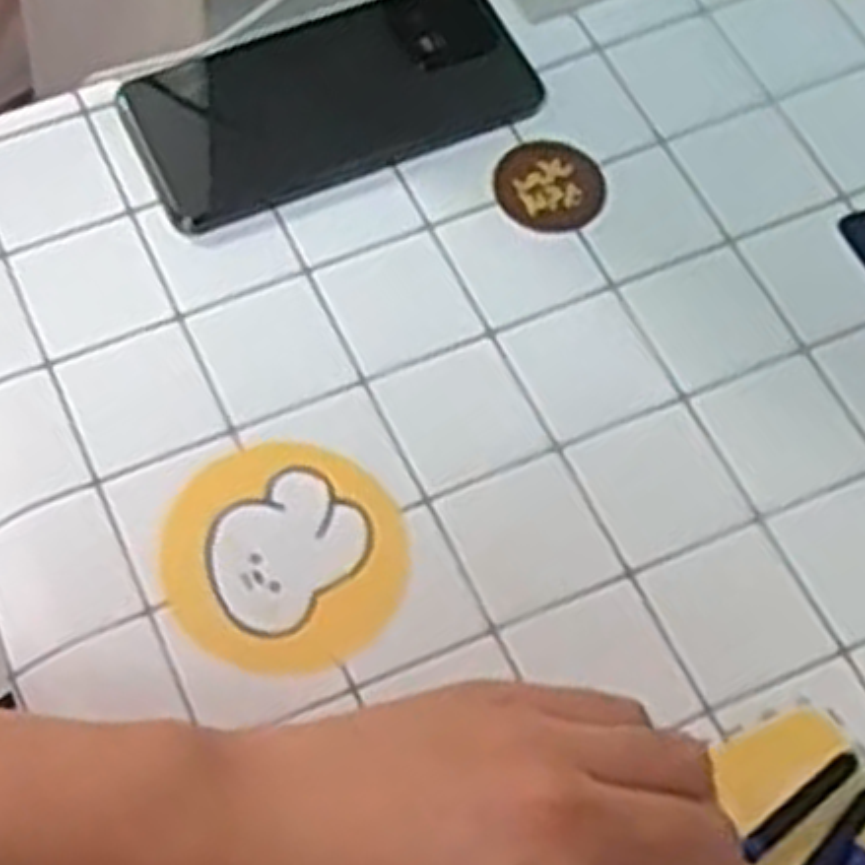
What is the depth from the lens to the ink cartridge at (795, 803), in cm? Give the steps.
Opposite edges: (745, 857), (857, 755)
Physical span across the line of sight ~ 4.4 cm
Apparent span = sqrt((857 - 745)**2 + (857 - 755)**2) = 151 px
Focal length ~ 1570 px
Distance = focal length * physical span / apparent span = 1570 * 4.4 / 151 = 45.7 cm
